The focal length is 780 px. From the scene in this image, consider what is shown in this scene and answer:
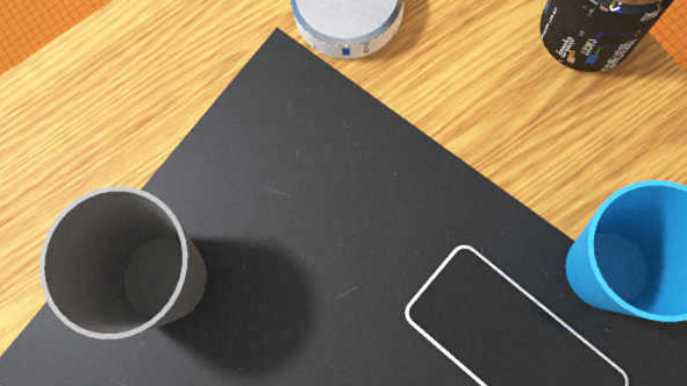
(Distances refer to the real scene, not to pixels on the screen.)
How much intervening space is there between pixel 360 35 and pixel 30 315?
0.320 metres

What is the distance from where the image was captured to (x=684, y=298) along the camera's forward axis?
0.476m

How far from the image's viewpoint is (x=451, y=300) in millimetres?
547

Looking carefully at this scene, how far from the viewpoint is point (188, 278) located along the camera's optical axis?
18.49 inches

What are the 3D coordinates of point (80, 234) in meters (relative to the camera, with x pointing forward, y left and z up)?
(0.491, 0.169, -0.027)

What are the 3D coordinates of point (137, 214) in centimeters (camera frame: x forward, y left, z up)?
(51.1, 13.7, -1.5)

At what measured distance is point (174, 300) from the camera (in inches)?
17.71

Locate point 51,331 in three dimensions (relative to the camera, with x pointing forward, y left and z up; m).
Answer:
(0.563, 0.215, -0.102)

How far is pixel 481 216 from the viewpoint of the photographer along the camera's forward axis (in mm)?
566

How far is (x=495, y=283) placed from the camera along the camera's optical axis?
0.548 metres

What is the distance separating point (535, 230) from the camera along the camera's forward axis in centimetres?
56.2

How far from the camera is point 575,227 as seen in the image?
0.563 meters

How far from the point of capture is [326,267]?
563 mm

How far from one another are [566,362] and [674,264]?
0.094 metres
